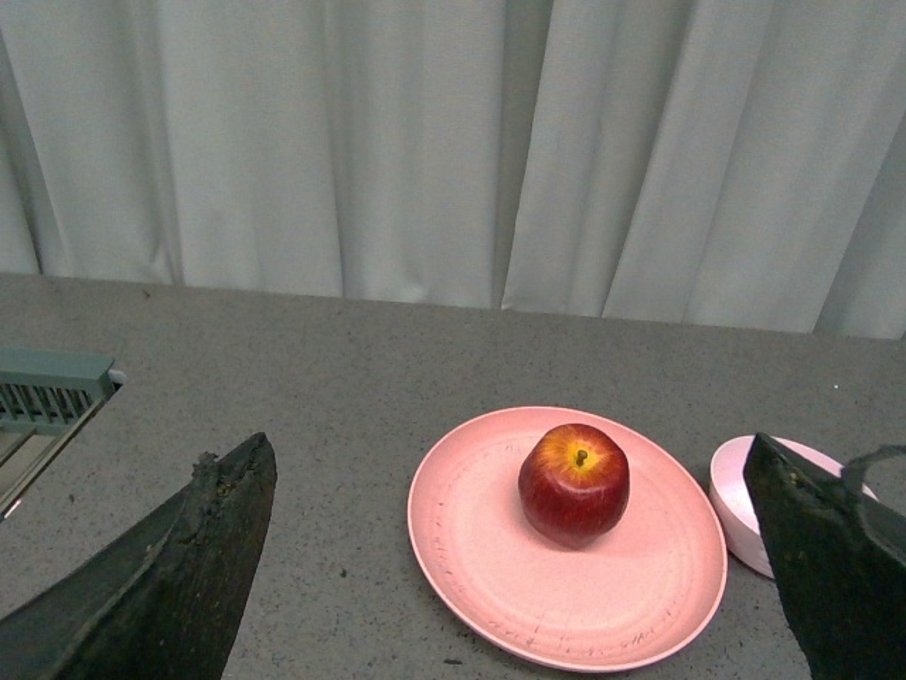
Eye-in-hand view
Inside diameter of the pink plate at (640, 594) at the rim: 21.9 cm
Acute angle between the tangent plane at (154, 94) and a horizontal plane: 88°
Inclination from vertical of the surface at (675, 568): 78°
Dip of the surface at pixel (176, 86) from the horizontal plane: 88°
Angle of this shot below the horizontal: 33°
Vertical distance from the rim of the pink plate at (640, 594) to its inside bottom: 2.3 cm
